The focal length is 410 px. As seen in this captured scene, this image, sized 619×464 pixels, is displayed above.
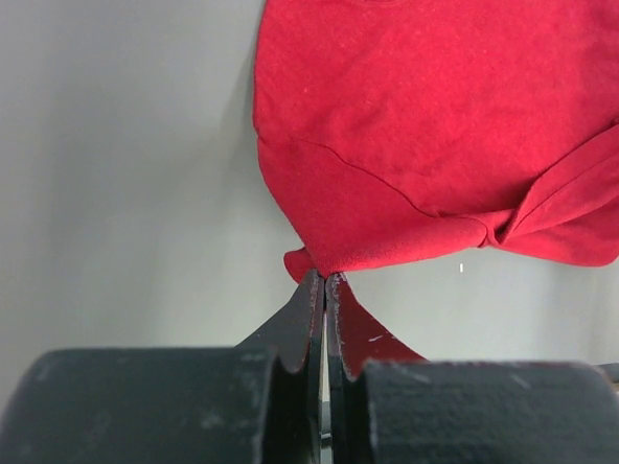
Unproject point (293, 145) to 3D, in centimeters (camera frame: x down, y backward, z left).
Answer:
(-6.5, -30.8, 1.2)

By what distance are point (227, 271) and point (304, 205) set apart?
75 millimetres

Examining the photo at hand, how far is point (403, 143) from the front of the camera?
1.141 ft

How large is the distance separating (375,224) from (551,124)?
25.3cm

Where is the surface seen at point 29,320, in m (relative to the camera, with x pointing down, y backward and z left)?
(0.054, -0.256, 0.172)

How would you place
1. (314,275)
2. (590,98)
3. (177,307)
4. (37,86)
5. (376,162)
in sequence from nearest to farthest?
(314,275) → (37,86) → (177,307) → (376,162) → (590,98)

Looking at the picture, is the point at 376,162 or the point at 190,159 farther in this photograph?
the point at 376,162

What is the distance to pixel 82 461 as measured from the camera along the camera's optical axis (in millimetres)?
30

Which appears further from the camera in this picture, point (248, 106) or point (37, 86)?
point (248, 106)

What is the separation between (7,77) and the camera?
0.24 m

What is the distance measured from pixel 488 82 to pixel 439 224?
0.15 metres

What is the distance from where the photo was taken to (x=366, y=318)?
9.8 centimetres

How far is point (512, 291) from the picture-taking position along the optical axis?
42.9 cm

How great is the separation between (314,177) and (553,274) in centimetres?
32.4

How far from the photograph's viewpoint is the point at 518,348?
441 millimetres

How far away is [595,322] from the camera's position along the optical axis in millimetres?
495

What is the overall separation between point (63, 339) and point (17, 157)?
0.12m

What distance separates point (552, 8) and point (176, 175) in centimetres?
41.6

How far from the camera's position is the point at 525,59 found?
0.40m

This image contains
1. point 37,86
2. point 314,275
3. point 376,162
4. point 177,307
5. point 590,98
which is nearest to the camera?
point 314,275

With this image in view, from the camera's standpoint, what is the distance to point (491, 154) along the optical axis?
1.264 feet

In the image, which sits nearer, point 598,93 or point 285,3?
point 285,3

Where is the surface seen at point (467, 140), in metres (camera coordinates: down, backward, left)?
(-0.086, -0.376, -0.149)
